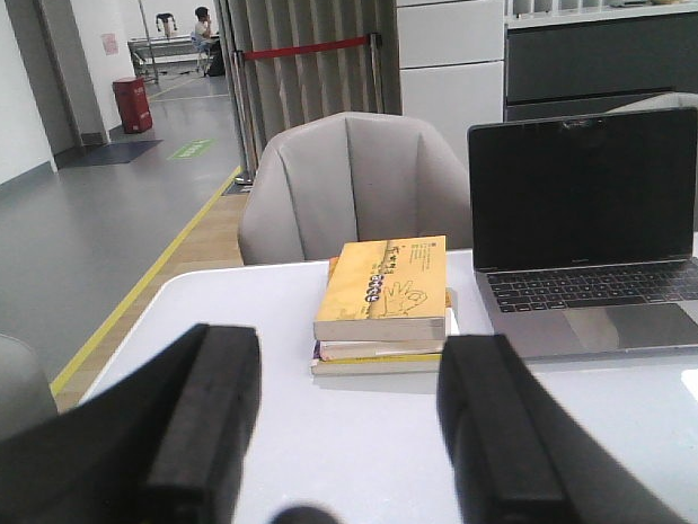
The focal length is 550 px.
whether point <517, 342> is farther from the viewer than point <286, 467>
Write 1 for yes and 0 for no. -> 1
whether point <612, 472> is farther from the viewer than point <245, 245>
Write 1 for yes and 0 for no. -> 0
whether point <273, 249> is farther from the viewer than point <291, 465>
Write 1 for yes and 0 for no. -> 1
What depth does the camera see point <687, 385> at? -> 55.2cm.
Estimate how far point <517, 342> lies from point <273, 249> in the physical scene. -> 56.8cm.
